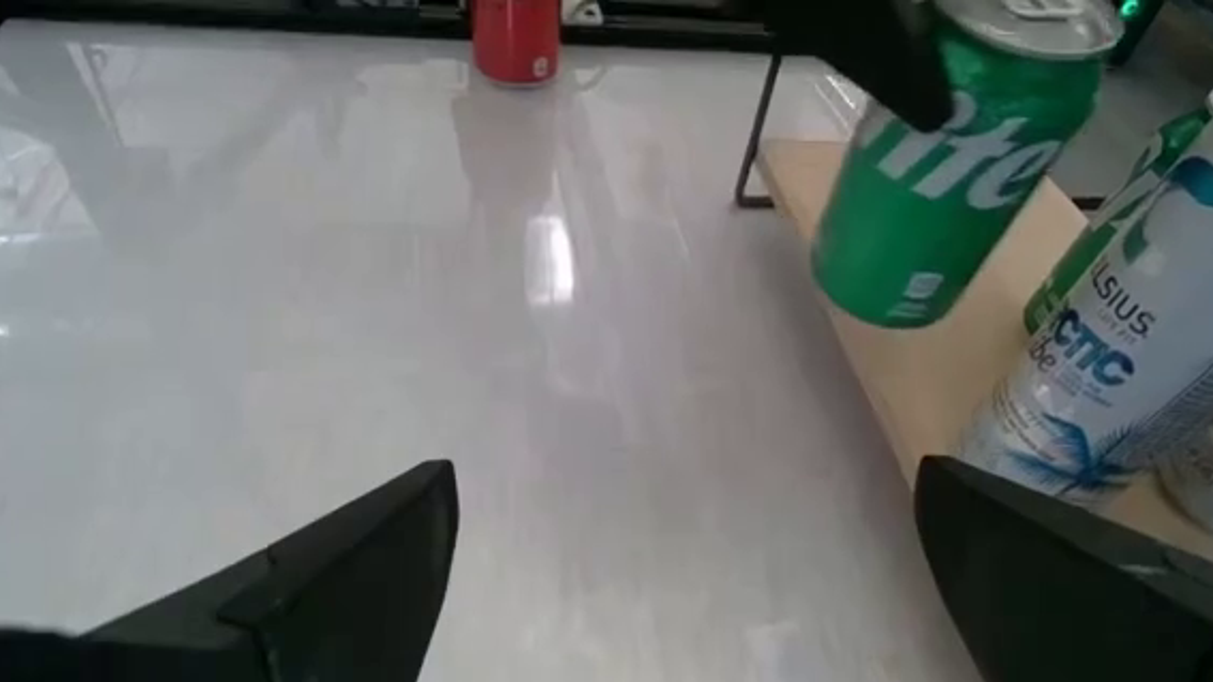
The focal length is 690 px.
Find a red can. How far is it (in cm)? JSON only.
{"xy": [514, 31], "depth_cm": 50.4}
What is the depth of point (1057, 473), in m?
0.242
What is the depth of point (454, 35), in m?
0.583
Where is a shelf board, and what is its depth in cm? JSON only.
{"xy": [929, 370], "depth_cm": 32.1}
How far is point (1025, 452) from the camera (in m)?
0.247
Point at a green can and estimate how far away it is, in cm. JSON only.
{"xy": [933, 189], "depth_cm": 22.8}
